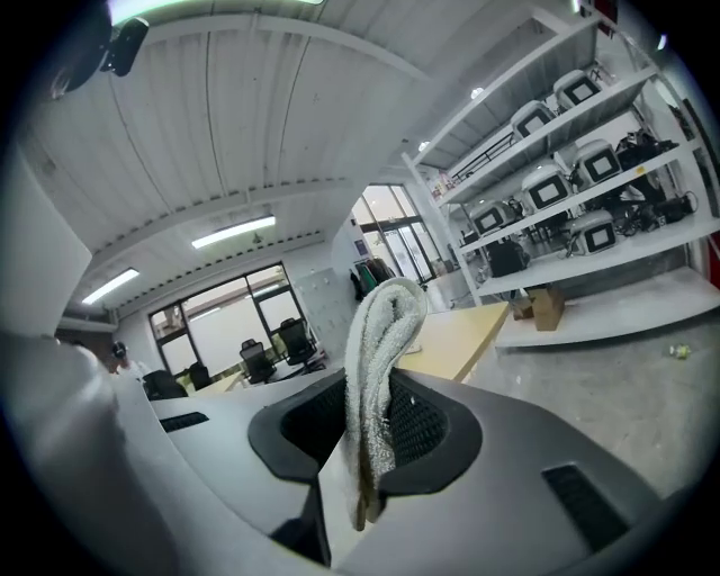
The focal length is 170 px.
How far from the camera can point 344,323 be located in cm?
361.2

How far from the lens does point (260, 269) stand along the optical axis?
3580 millimetres

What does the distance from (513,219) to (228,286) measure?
15.938ft

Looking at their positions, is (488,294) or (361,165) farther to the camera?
(361,165)

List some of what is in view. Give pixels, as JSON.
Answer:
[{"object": "cloth", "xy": [378, 360]}]

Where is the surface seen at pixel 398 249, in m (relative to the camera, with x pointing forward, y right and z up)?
(5.606, 1.037, 1.286)

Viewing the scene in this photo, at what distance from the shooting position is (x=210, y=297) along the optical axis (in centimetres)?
301.6

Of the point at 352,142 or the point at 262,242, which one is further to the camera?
the point at 262,242

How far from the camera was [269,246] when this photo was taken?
11.504 feet

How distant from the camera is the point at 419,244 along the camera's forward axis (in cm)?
610.4

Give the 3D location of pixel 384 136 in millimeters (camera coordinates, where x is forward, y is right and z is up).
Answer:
(1802, 211, 1985)

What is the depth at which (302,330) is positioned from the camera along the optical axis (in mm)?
3033

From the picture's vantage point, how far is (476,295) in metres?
1.225

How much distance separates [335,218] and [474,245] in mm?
3135

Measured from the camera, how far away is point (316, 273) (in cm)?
355.7

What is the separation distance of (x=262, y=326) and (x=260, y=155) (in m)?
3.299

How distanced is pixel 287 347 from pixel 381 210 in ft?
17.177
